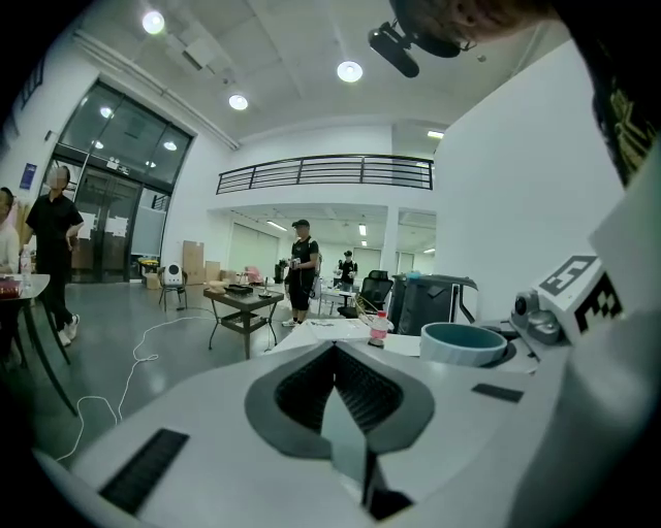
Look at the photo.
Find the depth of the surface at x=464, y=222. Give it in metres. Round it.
Approx. 1.7 m.
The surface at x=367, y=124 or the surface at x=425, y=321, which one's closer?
The surface at x=425, y=321.
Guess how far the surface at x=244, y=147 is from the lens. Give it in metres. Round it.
Approx. 4.1 m.
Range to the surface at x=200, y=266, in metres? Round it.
Approx. 3.9 m.
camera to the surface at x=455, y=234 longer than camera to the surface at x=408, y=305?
Yes.
